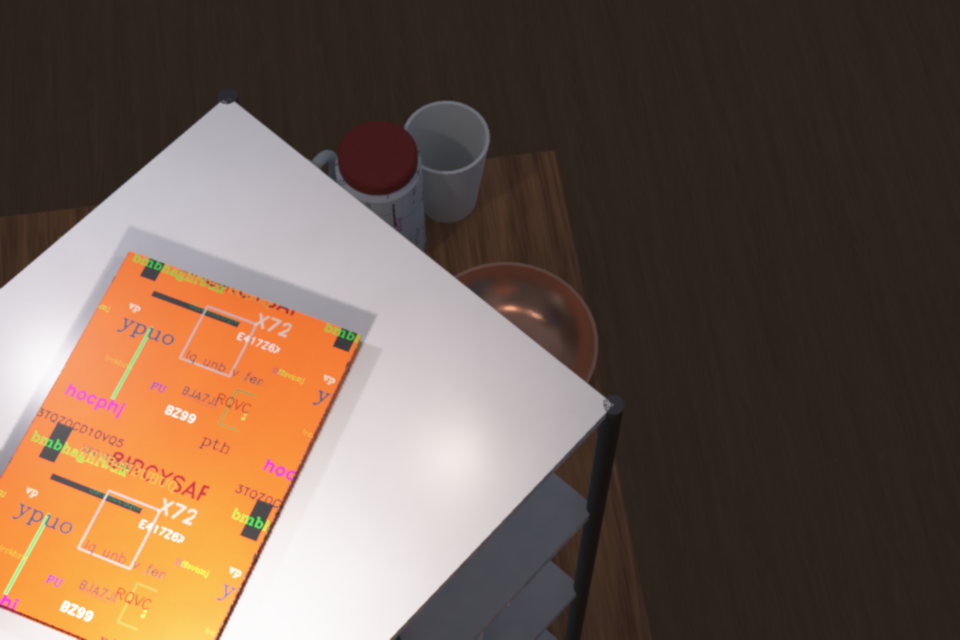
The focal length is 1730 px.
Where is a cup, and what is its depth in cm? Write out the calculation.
Location: (449, 149)
Edge pixels: (439, 101), (466, 215)
Size in the image = sqrt((466 - 439)^2 + (215 - 101)^2) = 117 px
True size ≈ 10.9 cm
Depth = focal length * true size / size in the image = 1730 * 10.9 / 117 = 161.2 cm
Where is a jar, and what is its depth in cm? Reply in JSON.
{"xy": [385, 176], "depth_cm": 141.2}
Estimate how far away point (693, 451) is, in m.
2.457
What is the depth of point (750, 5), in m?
2.820
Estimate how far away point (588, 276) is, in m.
2.587
